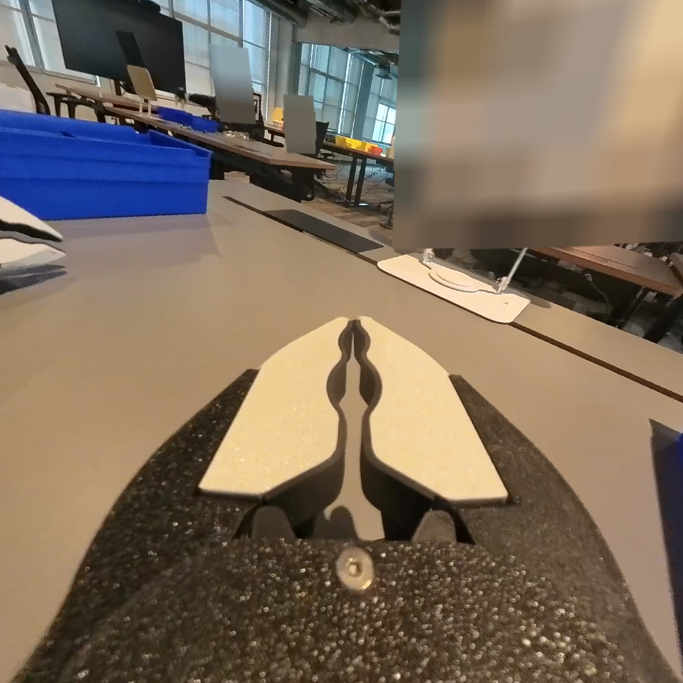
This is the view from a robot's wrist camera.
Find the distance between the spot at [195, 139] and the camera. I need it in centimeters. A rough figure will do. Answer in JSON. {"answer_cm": 275}
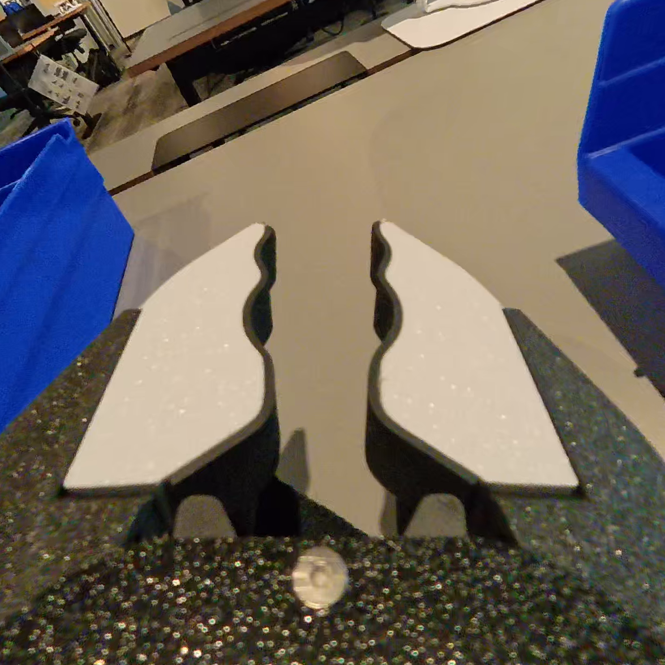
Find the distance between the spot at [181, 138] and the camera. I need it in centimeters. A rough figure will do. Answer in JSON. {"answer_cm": 51}
